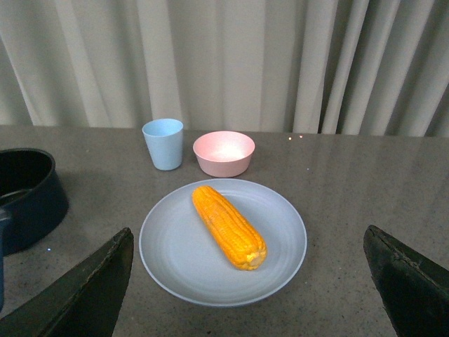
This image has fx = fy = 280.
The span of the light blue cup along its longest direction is 10.4 centimetres.
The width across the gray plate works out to 22.0 centimetres.
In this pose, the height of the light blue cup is 8.2 centimetres.
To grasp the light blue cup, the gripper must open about 6.5 centimetres.
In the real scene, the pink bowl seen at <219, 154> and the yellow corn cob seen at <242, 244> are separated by 29.5 centimetres, point to point.
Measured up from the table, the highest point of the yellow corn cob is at 5.4 centimetres.
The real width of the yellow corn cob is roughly 4.7 centimetres.
